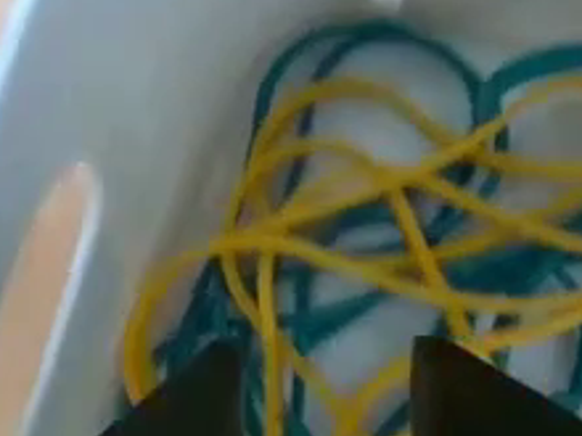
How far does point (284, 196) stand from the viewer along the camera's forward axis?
0.464 ft

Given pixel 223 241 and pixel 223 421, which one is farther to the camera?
pixel 223 241

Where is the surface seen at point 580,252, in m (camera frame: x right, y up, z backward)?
(0.046, -0.005, -0.137)

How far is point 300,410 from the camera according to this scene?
5.66 inches

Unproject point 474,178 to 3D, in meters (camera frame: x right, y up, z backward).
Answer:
(0.030, 0.006, -0.140)

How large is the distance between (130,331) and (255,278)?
0.023m

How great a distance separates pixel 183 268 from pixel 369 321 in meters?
0.032

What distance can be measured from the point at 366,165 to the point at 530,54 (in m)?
0.032

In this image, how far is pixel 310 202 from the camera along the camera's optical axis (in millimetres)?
140

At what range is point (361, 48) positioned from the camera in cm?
14.1

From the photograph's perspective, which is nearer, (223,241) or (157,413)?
(157,413)

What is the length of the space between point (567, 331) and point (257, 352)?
5.1 centimetres

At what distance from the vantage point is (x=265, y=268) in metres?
0.138

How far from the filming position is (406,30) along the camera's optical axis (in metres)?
0.140

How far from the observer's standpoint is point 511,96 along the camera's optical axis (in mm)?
139

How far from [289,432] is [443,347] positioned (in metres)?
0.048

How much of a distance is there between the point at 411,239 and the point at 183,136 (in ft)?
0.136

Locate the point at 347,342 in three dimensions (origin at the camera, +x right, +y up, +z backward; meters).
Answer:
(0.009, -0.021, -0.143)

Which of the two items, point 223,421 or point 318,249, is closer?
point 223,421

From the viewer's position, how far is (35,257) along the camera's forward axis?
0.150 metres

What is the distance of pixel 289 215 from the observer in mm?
138
